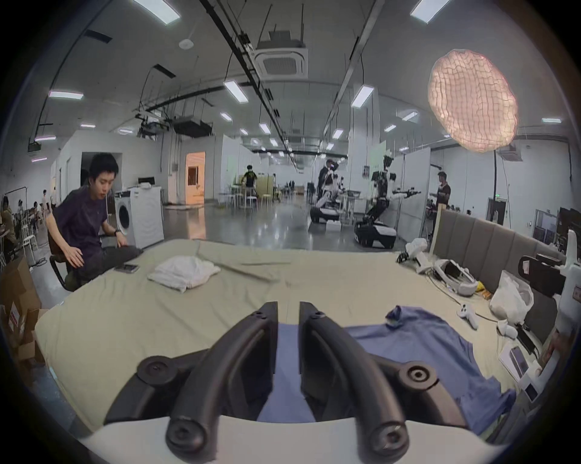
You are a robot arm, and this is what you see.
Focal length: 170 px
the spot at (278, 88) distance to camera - 5.0 meters
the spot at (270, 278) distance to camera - 0.7 meters
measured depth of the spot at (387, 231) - 2.5 meters
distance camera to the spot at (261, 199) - 6.6 meters
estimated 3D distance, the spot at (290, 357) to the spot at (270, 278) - 0.4 meters
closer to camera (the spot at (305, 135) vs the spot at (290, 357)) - The spot at (290, 357)
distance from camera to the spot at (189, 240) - 1.1 meters
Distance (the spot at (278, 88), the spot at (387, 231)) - 6.3 meters
